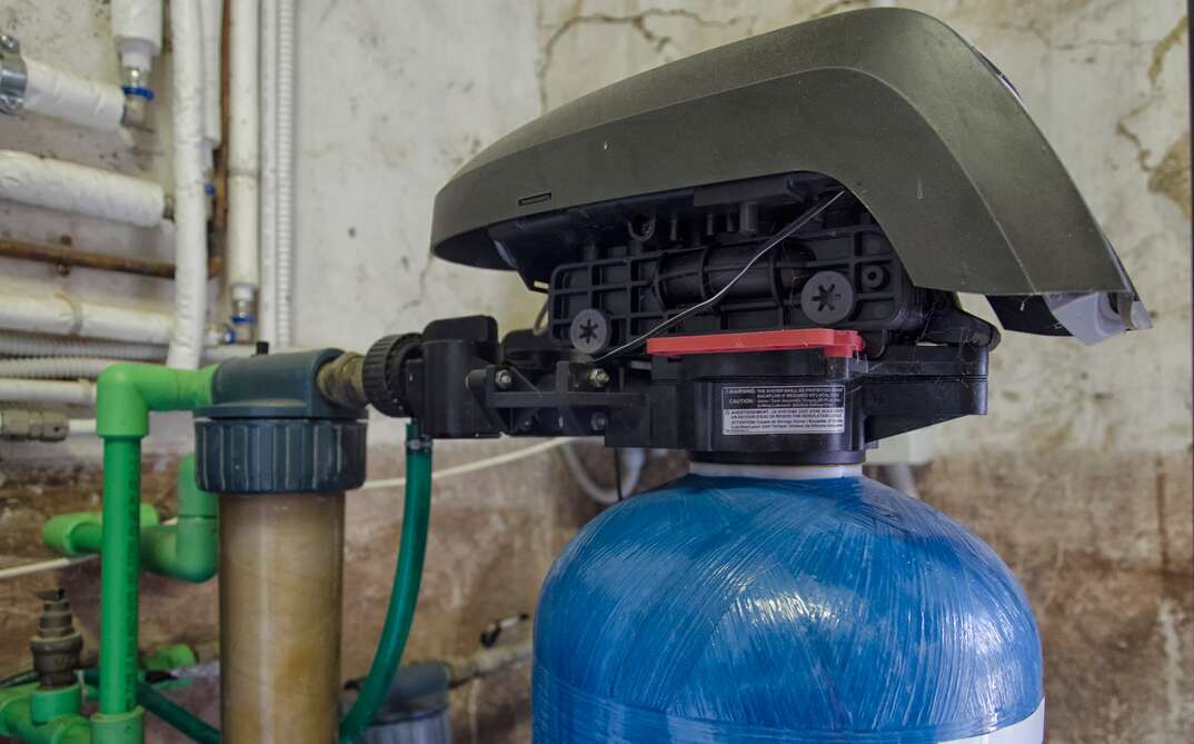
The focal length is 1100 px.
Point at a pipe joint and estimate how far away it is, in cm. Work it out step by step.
Location: (146, 395)
Edge pixels: (96, 409), (214, 375)
Apparent span = sqrt((214 - 96)^2 + (409 - 375)^2) = 123 px
Physical span ≈ 8.3 cm
Depth = focal length * physical span / apparent span = 1100 * 8.3 / 123 = 74.2 cm
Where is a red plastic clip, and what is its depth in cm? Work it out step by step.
Location: (759, 343)
Edge pixels: (647, 345), (862, 340)
Apparent span = sqrt((862 - 647)^2 + (345 - 340)^2) = 215 px
Physical span ≈ 11.7 cm
Depth = focal length * physical span / apparent span = 1100 * 11.7 / 215 = 59.9 cm
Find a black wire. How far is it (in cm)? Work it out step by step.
Location: (728, 287)
Edge pixels: (595, 363), (843, 191)
Apparent span = sqrt((843 - 595)^2 + (363 - 191)^2) = 302 px
Physical span ≈ 16.2 cm
Depth = focal length * physical span / apparent span = 1100 * 16.2 / 302 = 59.0 cm
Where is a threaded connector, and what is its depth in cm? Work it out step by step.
Location: (55, 642)
Edge pixels: (53, 588), (57, 686)
Apparent span = sqrt((57 - 53)^2 + (686 - 588)^2) = 98 px
Physical span ≈ 6.6 cm
Depth = focal length * physical span / apparent span = 1100 * 6.6 / 98 = 74.1 cm
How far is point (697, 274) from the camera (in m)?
0.632
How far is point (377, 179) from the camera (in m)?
1.079
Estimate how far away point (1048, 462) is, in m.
0.936
